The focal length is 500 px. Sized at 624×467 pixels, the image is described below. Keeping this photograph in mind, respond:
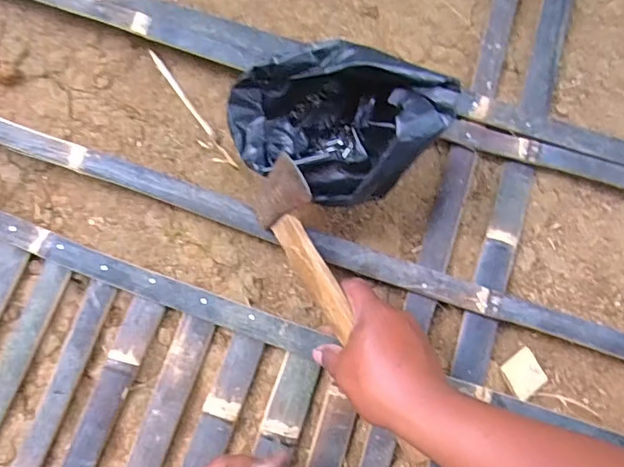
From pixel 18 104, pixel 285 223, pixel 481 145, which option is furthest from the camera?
pixel 18 104

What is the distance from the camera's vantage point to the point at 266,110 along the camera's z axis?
0.486 metres

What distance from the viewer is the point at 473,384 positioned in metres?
0.454

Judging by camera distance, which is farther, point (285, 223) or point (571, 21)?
point (571, 21)

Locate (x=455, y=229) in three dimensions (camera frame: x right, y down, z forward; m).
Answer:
(0.143, -0.004, 0.500)

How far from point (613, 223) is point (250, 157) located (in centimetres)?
36.8

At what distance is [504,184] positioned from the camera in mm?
508

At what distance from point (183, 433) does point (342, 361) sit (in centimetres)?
18.5

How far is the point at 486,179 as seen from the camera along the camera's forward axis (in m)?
0.517

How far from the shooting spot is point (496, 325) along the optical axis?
0.477m

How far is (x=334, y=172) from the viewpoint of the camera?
454 millimetres

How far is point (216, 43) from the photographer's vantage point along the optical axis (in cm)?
53.6

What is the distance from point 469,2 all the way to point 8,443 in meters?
0.662

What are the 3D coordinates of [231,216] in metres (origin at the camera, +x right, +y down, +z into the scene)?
(-0.079, -0.016, 0.493)

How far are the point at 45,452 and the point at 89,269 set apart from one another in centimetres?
17.5

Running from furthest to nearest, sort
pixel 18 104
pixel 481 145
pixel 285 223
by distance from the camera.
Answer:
pixel 18 104 → pixel 481 145 → pixel 285 223

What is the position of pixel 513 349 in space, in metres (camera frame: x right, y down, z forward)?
(0.194, 0.112, 0.484)

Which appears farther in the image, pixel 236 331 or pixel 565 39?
pixel 565 39

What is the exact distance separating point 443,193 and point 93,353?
38.1cm

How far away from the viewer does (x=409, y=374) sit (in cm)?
36.8

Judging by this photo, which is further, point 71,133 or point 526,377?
point 71,133

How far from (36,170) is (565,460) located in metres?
0.547

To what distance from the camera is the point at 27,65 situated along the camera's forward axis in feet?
1.869
